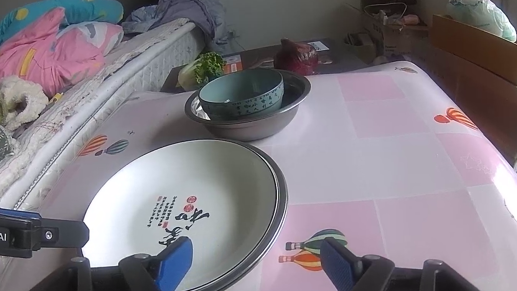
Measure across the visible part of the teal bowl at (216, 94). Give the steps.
True size ≈ 10.7 cm
Opposite edges: (200, 103), (283, 85)
Size in the image = sqrt((283 - 200)^2 + (103 - 85)^2) = 85 px
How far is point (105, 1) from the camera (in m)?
1.03
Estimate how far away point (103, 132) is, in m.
0.49
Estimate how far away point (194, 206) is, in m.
0.27
